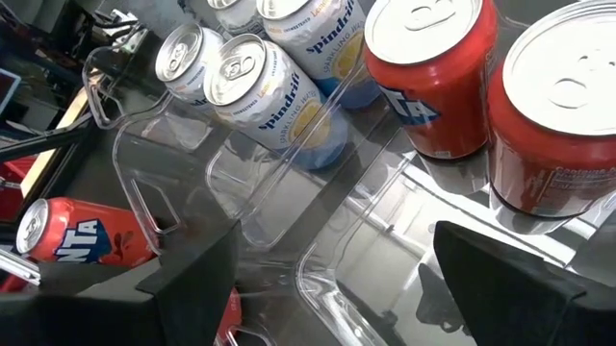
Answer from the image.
To get my fingers lined up with the red soda can @ (552, 83), which way and how far do I move sideways? Report lengths in mm. Right: 79 mm.
Give me the range from the camera to the red soda can @ (552, 83). Report lengths in mm. 113 mm.
In the wrist image, what vertical offset does the red soda can @ (552, 83) have from the end effector's pointing axis? Report lengths in mm. Up: 48 mm.
